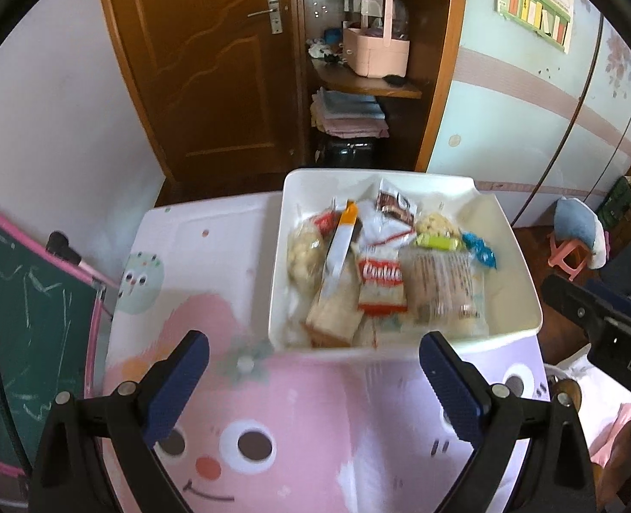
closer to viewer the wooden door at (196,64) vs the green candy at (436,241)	the green candy
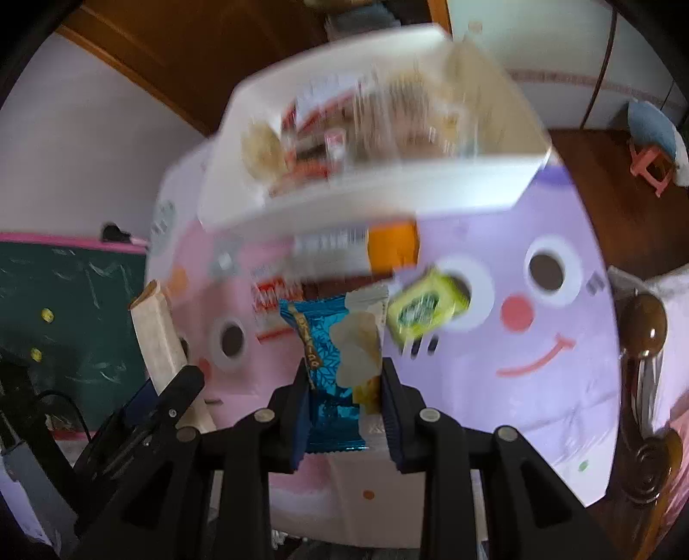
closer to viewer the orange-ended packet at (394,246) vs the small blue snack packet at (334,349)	the small blue snack packet
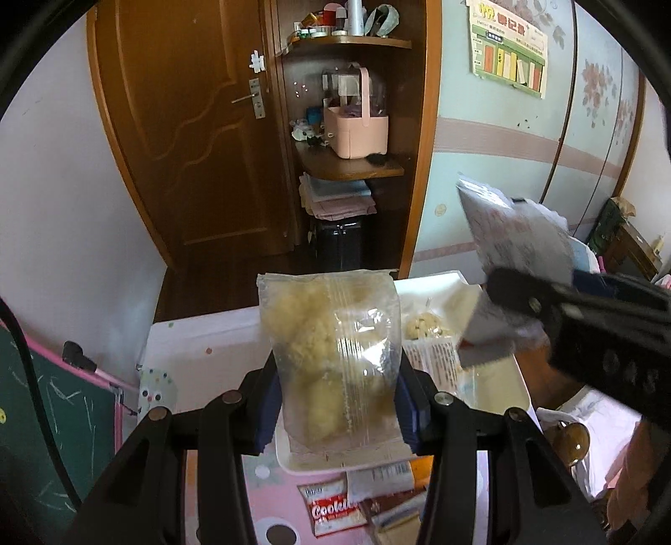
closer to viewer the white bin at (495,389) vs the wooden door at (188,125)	the white bin
